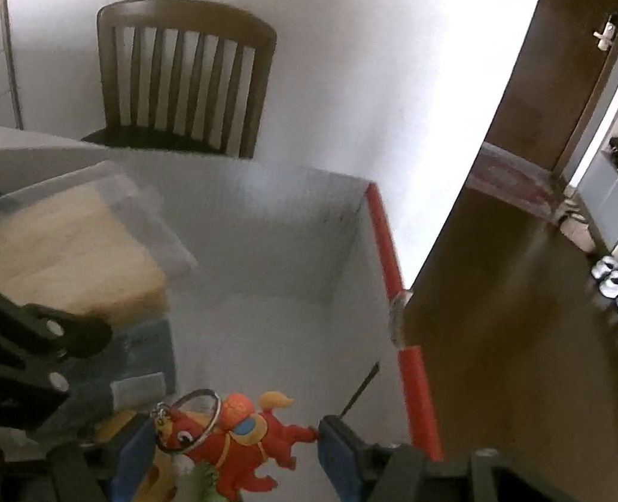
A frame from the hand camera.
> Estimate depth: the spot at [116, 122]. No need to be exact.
Depth: 42 inches.
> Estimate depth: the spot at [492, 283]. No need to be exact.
Depth: 65 inches.
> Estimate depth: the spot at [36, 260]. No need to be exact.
Depth: 6 inches.
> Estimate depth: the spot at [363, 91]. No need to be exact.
Depth: 39 inches.
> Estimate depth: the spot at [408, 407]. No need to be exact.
Depth: 6 inches.
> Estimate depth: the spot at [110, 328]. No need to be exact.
Depth: 6 inches.
